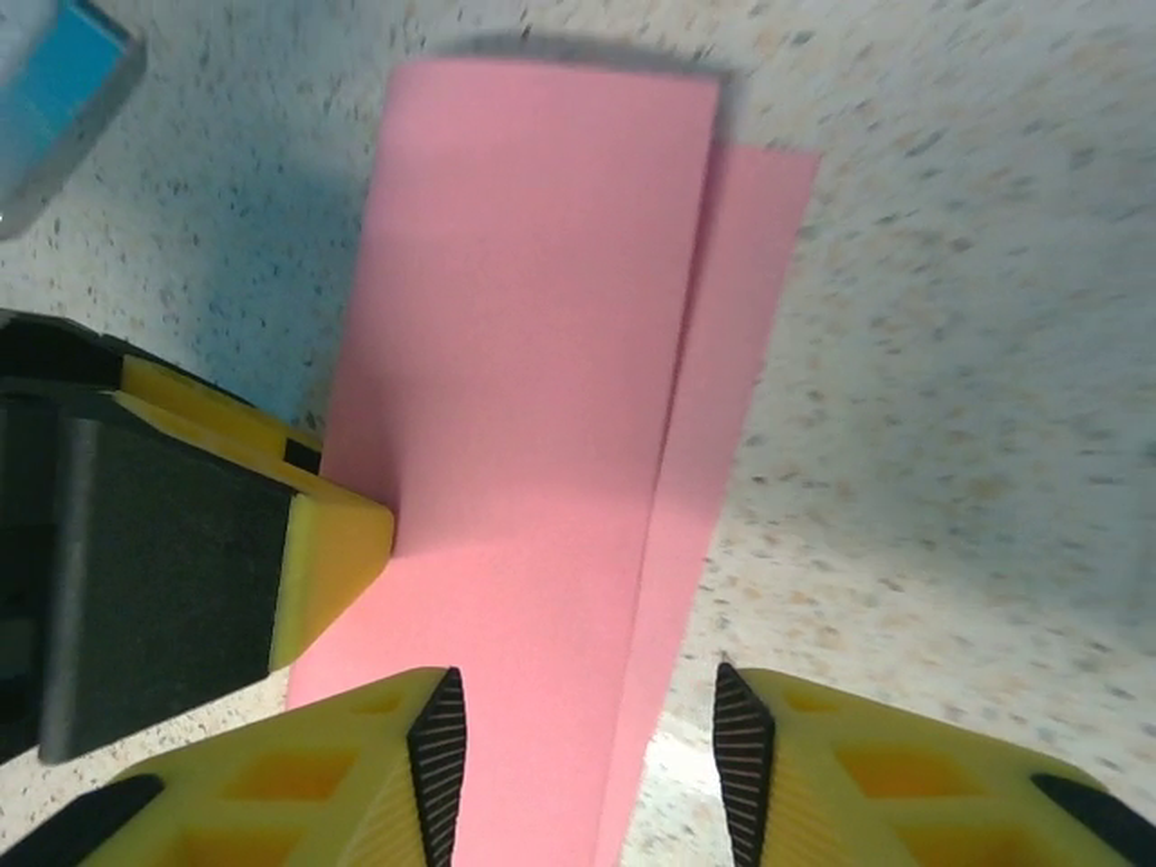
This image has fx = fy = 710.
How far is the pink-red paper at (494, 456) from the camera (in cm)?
17.2
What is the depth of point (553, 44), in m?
0.16
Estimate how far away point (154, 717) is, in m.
0.12
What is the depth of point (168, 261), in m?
0.22
